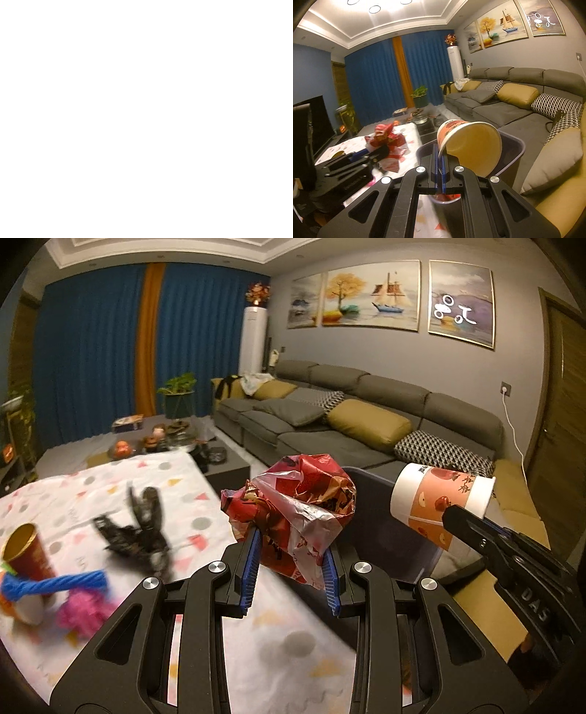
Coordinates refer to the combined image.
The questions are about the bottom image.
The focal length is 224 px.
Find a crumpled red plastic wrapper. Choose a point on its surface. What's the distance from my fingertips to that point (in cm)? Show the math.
Where the fingertips would meet: at (290, 530), depth ≈ 13.1 cm
Crumpled red plastic wrapper: at (297, 501), depth ≈ 10.1 cm
Forward = object depth - fingertip depth = 10.1 - 13.1 = -3.0 cm
Right of the fingertips ≈ 0.3 cm
Down from the fingertips ≈ -2.1 cm
Straight-line distance = sqrt(forward^2 + right^2 + down^2) = sqrt((-3.0)^2 + 0.3^2 + (-2.1)^2) = 3.7 cm
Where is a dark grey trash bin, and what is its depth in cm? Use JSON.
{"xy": [381, 526], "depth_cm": 37.3}
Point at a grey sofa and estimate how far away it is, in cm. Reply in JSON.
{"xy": [331, 446], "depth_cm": 139.9}
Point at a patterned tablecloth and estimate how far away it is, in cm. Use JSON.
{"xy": [190, 495], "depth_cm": 38.0}
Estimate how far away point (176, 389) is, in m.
1.159
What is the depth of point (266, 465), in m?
1.866
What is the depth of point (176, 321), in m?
2.237
